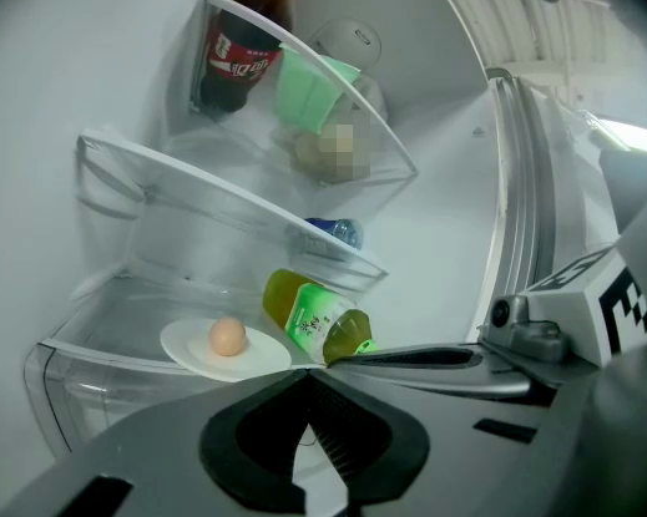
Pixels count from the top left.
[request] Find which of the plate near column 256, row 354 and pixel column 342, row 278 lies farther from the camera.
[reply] Pixel column 342, row 278
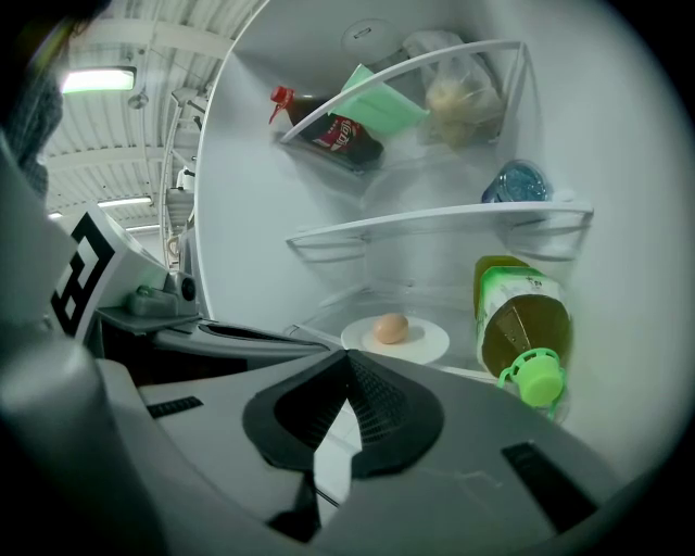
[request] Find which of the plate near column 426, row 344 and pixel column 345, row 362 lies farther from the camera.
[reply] The plate near column 426, row 344
